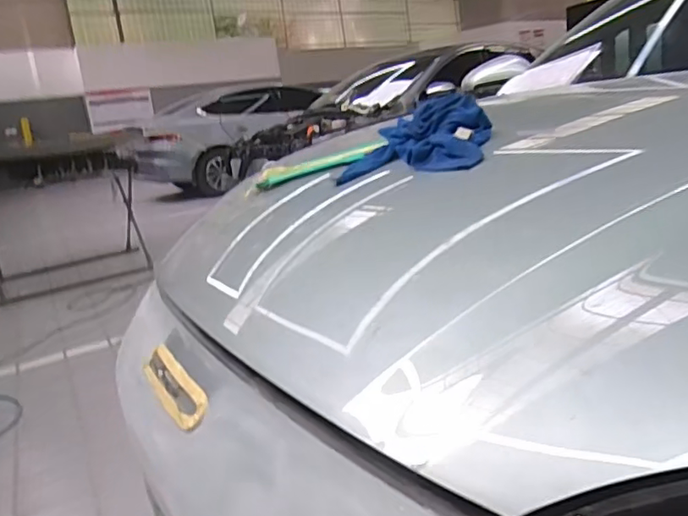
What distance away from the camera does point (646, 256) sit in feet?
4.599

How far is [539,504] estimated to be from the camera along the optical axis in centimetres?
35.3

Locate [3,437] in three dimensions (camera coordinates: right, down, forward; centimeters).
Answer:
(-124.0, 65.5, 209.7)

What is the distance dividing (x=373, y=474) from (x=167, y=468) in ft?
0.962

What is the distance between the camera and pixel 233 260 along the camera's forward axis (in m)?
1.561

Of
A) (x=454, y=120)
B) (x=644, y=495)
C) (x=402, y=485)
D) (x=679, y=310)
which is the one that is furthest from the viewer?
(x=679, y=310)

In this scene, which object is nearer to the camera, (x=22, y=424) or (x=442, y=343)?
(x=442, y=343)

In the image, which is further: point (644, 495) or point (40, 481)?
point (40, 481)

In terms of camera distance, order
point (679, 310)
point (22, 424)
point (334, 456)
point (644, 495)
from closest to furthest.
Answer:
point (644, 495) < point (334, 456) < point (679, 310) < point (22, 424)

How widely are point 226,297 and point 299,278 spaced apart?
1.429ft

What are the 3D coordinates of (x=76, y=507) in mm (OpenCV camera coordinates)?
(-774, 721, 1665)

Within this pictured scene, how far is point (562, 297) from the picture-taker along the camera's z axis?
5.087 feet

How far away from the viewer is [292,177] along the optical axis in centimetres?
109.9

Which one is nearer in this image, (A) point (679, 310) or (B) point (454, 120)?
(B) point (454, 120)

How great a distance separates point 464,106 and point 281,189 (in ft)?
1.379

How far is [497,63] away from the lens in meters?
2.175

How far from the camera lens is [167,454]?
0.629 m

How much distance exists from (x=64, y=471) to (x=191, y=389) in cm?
145.7

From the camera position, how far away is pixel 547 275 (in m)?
1.575

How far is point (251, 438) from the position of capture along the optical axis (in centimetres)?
54.4

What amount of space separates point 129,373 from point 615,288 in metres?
1.207

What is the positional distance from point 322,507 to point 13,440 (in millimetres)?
2063

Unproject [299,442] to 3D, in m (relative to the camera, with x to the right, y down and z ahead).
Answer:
(-0.039, 0.162, 0.504)
